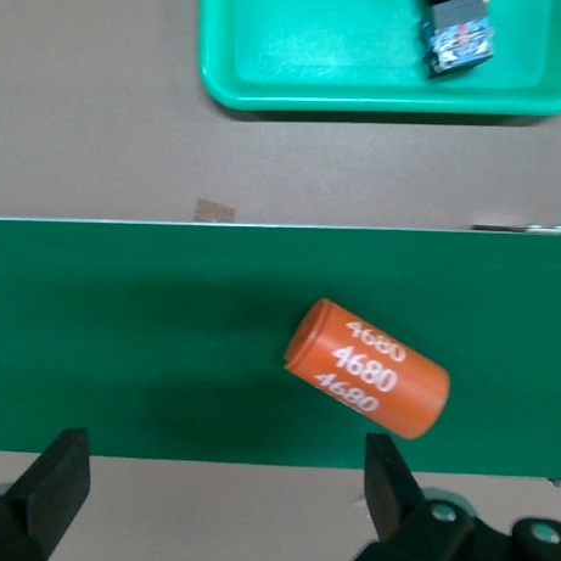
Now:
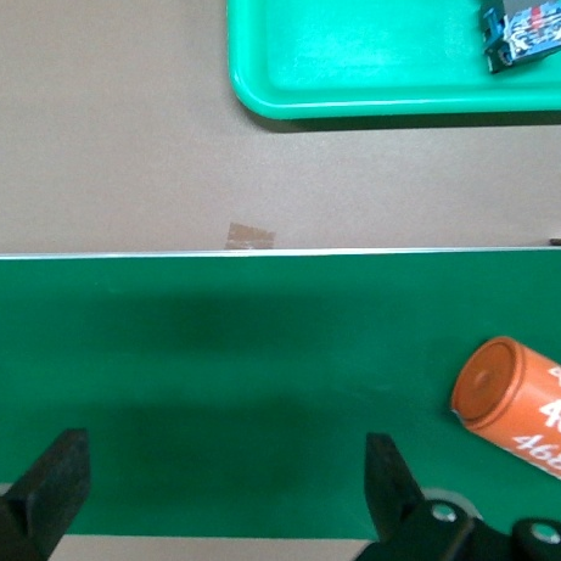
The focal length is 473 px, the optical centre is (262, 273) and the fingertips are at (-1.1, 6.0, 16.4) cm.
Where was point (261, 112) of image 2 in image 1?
[224, 102]
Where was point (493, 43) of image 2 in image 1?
[428, 52]
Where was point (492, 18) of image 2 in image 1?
[427, 31]
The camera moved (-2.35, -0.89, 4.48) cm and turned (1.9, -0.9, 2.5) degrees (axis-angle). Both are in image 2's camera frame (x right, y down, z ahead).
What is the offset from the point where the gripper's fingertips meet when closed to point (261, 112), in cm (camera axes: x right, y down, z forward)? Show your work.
Match in image 1: (224, 102)
Lens distortion: small
Corrected for the turn = (224, 102) rotated by (-1.9, 0.9, -2.5) degrees = (225, 121)
Shift in x = 225 - 261 = -36 px
Pixels from centre = 225 - 262 = -37 px
Depth = (focal length * move right - pixels from centre * move ahead) / shift = (473 * (-2.35) - (-37) * 4.48) / (-36) = (-1111.55 - (-165.76)) / (-36) = -945.79 / (-36) = 26.3 cm
Right of the camera = (x - centre x) * depth / focal length = (261 - 262) * 26.3 / 473 = -0.1 cm
Down from the camera = (y - centre y) * depth / focal length = (112 - 273) * 26.3 / 473 = -9.0 cm
From the fingertips = (right, down, depth) - fingertips = (-0.1, -9.0, 26.3) - (-1.1, 6.0, 16.4) = (1.0, -15.0, 9.9) cm
Between the fingers? no
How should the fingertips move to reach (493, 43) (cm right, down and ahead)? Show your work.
Match in image 1: (428, 52)
Lens distortion: small
Corrected for the turn = (428, 52) rotated by (-1.9, 0.9, -2.5) degrees = (424, 63)
Shift in x = 424 - 493 = -69 px
Pixels from centre = 424 - 262 = 162 px
Depth = (focal length * move right - pixels from centre * move ahead) / shift = (473 * (-2.35) - 162 * 4.48) / (-69) = (-1111.55 - 725.76) / (-69) = -1837.31 / (-69) = 26.6 cm
Right of the camera ≈ 13.2 cm
Down from the camera ≈ -13.2 cm
From the fingertips = (right, down, depth) - fingertips = (13.2, -13.2, 26.6) - (-1.1, 6.0, 16.4) = (14.3, -19.2, 10.2) cm
Between the fingers? no
